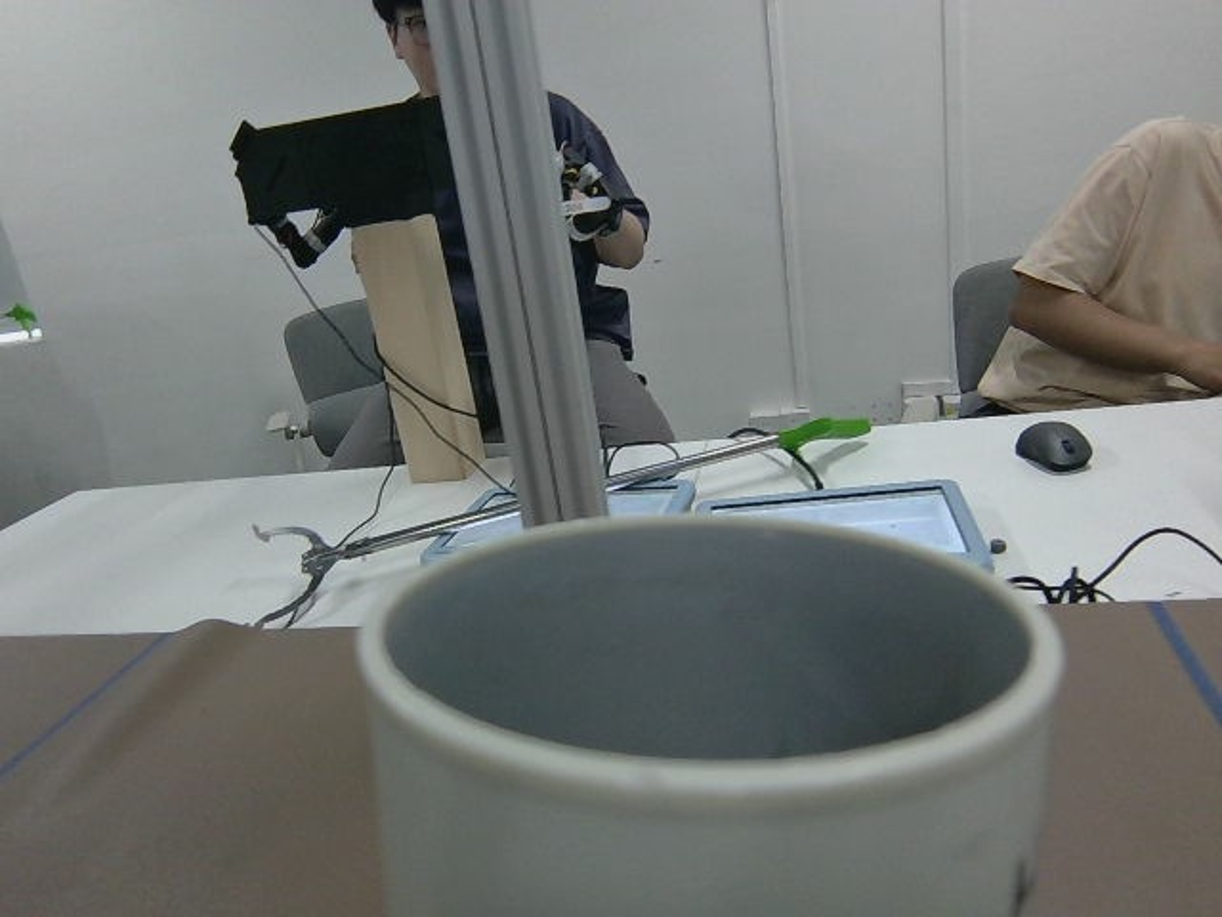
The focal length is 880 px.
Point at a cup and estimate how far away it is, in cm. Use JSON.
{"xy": [638, 717], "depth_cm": 14.8}
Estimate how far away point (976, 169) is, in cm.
227.1
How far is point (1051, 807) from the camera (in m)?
0.452
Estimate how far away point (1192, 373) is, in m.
1.333
